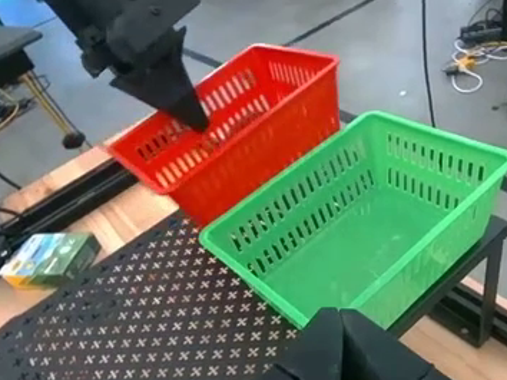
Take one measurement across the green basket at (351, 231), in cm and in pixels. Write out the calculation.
True span: about 11.1 cm
Edge pixels: (312, 152), (435, 280)
Apparent span = sqrt((435 - 312)^2 + (280 - 152)^2) = 178 px
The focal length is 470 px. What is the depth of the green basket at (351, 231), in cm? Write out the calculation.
Depth = focal length * true span / apparent span = 470 * 11.1 / 178 = 29.3 cm
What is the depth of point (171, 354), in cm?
29.0
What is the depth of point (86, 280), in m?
0.357
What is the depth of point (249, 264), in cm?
30.1
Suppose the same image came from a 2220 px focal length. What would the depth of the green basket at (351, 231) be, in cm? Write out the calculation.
Depth = focal length * true span / apparent span = 2220 * 11.1 / 178 = 138.4 cm
